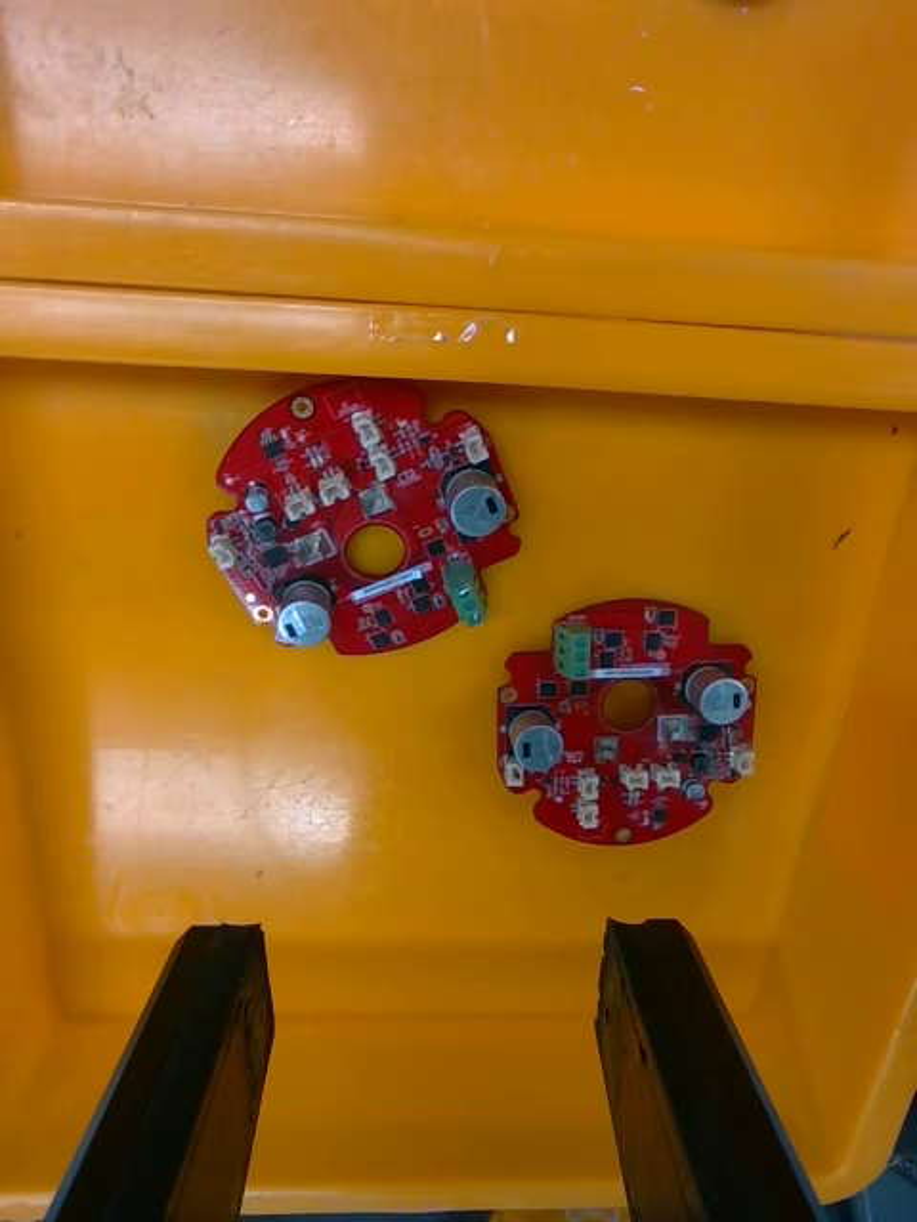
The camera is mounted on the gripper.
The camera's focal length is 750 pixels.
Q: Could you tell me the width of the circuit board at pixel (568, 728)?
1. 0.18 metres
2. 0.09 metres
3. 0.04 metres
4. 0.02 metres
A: 2.
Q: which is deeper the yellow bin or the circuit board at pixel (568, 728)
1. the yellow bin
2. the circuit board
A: 2.
